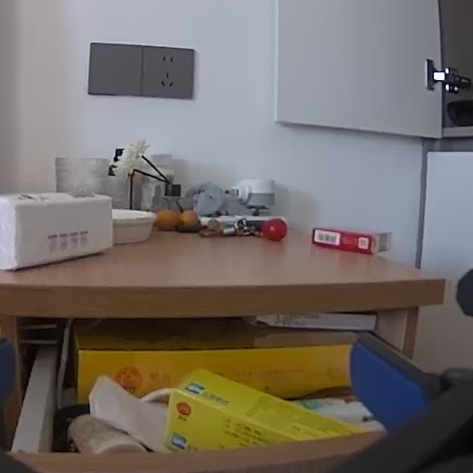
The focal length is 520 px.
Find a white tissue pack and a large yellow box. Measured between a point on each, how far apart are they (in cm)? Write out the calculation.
White tissue pack: at (31, 228), depth: about 41.5 cm
Large yellow box: at (213, 414), depth: about 33.2 cm
Gap across the image: about 19.3 cm
Depth gap = 41.5 - 33.2 = 8.3 cm
Straight-line distance = sqrt(gap across the image^2 + depth gap^2) = sqrt(19.3^2 + 8.3^2) = 21.0 cm
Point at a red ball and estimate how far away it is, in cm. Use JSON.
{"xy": [275, 228], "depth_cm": 65.5}
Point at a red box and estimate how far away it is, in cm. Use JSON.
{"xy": [329, 237], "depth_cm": 60.6}
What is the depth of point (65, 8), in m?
0.784
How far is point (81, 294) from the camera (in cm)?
37.8
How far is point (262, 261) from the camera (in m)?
0.507
